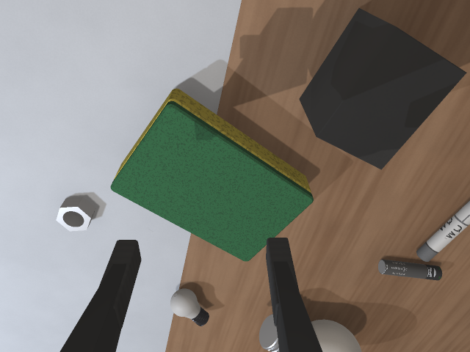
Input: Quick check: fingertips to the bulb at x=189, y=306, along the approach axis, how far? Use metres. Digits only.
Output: 0.08
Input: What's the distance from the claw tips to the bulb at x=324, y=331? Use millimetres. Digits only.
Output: 188
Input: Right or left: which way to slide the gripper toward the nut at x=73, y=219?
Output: left
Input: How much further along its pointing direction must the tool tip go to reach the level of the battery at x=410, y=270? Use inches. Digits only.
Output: 3
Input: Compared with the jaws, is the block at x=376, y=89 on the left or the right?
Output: right
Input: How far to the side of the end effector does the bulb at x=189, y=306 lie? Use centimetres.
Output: left: 2
